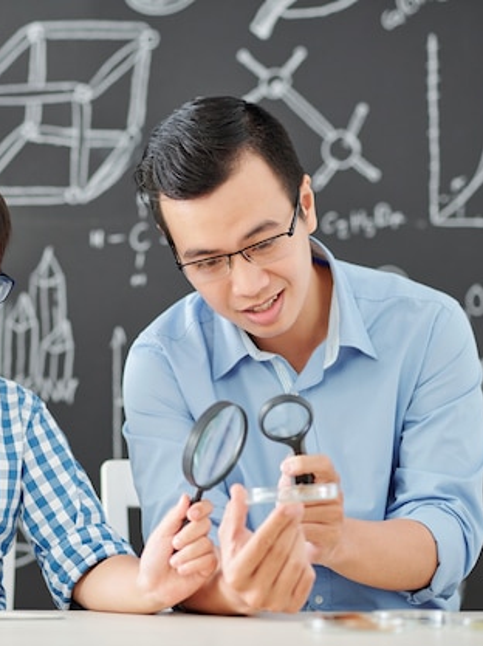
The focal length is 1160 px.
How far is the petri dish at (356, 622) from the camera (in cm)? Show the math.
Edges: (308, 622), (402, 622)
True span ≈ 11.2 cm
Apparent span = 402 − 308 = 94 px
Depth = focal length × true span / apparent span = 1160 × 11.2 / 94 = 138.2 cm
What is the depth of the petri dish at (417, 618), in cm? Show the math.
Edges: (376, 615), (450, 617)
True span ≈ 9.0 cm
Apparent span = √((450 − 376)² + (617 − 615)²) = 74 px
Depth = focal length × true span / apparent span = 1160 × 9.0 / 74 = 141.1 cm
